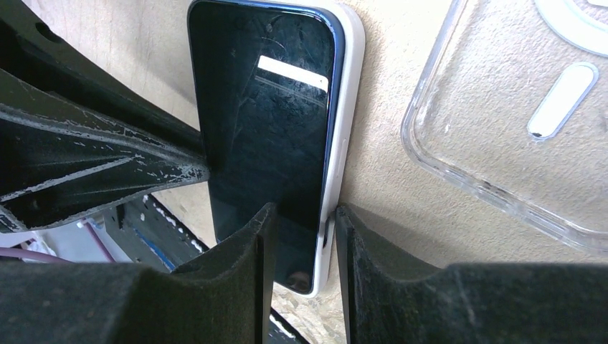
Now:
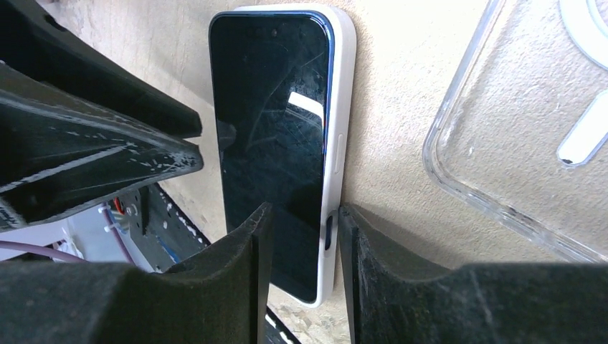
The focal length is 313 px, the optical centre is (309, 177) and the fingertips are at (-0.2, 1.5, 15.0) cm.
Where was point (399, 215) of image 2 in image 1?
[379, 194]
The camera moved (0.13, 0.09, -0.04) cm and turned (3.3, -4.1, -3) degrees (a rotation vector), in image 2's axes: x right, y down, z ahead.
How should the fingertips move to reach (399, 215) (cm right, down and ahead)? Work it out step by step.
Same point in image 1: (379, 194)
Lens distortion: small
With the camera's turn undone = (379, 194) rotated by (-3.3, 4.1, 3) degrees = (402, 217)
Shift in x = 402 - 399 = 3 px, too small to triangulate
Depth by eye ~ 13.4 cm
Right of the camera = (x - centre x) * depth / focal length = (399 - 309) * 13.4 / 313 = 3.9 cm
Down from the camera = (y - centre y) * depth / focal length = (215 - 177) * 13.4 / 313 = 1.6 cm
Offset = (right, down, depth) - fingertips = (3.9, 1.6, 13.4) - (-0.2, 1.5, 15.0) = (4.1, 0.1, -1.6) cm
Would closing now pinch that exact spot? maybe
